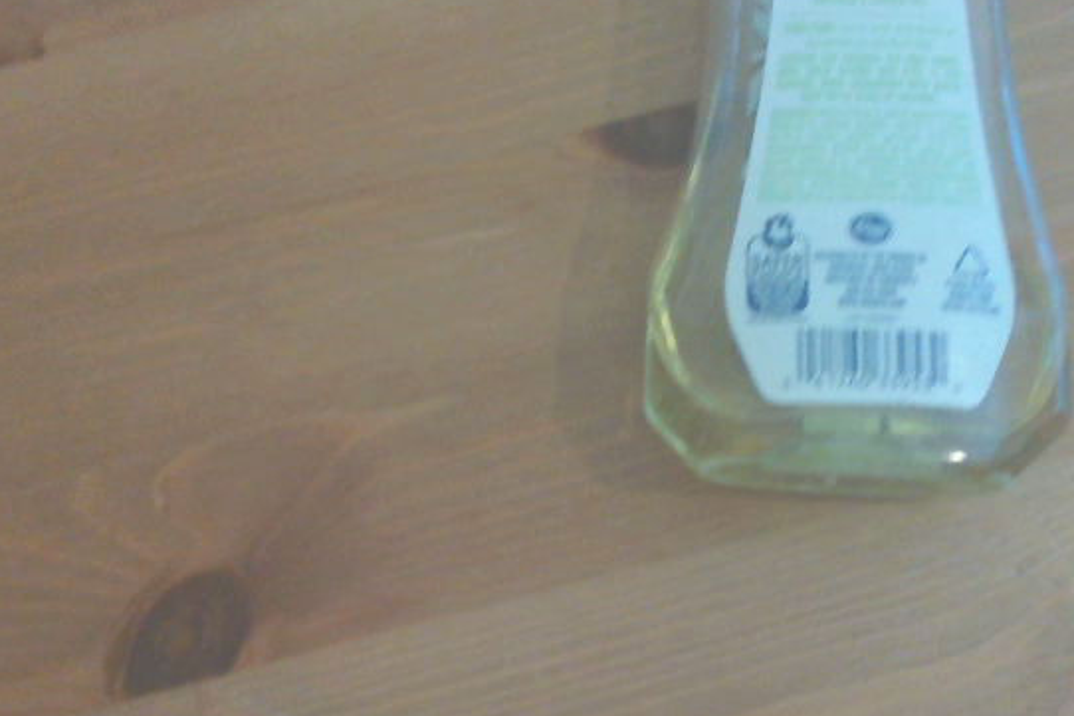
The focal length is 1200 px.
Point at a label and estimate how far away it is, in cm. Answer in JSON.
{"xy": [872, 280], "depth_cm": 20.0}
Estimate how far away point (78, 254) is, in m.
0.24
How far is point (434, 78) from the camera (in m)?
0.25
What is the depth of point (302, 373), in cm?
23.5
